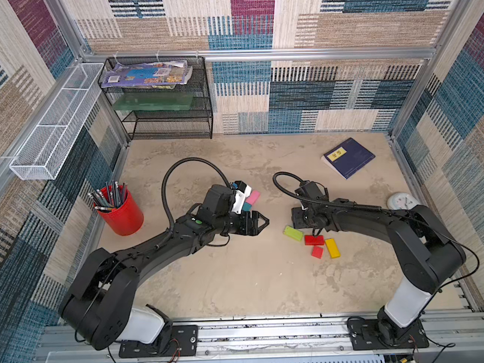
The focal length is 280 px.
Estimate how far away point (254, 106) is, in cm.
116.5
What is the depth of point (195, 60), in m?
0.951
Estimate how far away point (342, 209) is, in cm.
66.6
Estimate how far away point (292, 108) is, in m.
1.178
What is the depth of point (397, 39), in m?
0.950
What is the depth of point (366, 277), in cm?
85.7
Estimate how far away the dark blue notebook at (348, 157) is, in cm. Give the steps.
Actual span ≈ 13.3 cm
Endpoints: (338, 144), (359, 170)
Span in pixels = √((359 − 338)² + (170 − 144)²) = 33 px
Distance = focal length × actual span / span in pixels = 280 × 13.3 / 33 = 112.8 cm
